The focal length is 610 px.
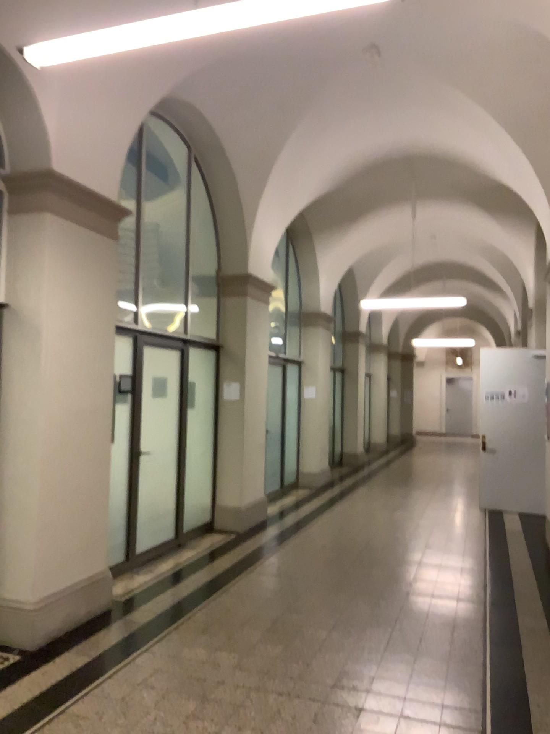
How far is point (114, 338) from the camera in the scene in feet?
15.7

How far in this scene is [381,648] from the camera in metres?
3.90

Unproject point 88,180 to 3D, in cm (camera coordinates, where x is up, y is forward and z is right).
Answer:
(129, 443, -134)

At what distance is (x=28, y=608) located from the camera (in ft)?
12.7

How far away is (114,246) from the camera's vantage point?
4801 millimetres

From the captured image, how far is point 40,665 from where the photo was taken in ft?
11.7

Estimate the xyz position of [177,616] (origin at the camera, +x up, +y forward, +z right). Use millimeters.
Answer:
(-1761, 4207, -659)

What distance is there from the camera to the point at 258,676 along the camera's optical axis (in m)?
3.49

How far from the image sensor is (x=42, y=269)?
407 cm

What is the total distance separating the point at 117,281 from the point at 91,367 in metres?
0.79

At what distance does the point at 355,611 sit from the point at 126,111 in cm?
408

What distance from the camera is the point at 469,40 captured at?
4.53 meters

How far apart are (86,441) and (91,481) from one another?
1.01ft

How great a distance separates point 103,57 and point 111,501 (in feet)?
10.6

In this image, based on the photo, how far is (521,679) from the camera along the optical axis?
3.54m

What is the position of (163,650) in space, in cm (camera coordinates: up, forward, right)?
(-182, 383, -69)

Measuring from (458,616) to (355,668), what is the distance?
3.57 ft

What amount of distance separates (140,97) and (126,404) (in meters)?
2.38
